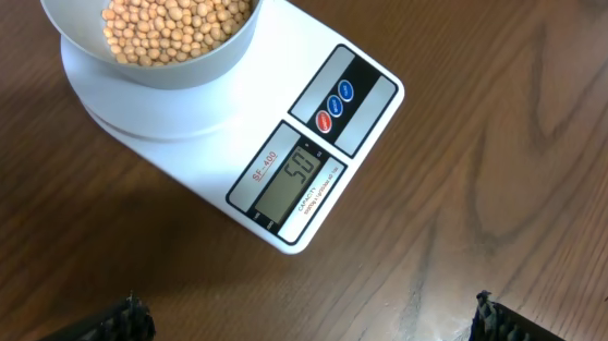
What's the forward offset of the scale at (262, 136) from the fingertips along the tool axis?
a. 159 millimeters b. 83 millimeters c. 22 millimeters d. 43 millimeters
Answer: a
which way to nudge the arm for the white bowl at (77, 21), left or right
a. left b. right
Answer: a
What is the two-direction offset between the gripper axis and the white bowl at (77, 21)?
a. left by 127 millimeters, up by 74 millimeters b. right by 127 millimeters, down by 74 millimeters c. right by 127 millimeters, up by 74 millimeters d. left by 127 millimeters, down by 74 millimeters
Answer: a
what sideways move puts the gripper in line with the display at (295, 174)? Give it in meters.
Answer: Left by 0.012 meters
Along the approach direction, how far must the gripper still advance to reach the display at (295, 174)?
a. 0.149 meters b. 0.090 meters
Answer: a
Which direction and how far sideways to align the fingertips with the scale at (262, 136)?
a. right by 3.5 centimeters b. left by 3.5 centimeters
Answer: b
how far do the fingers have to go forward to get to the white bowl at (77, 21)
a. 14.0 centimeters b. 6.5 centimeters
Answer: a
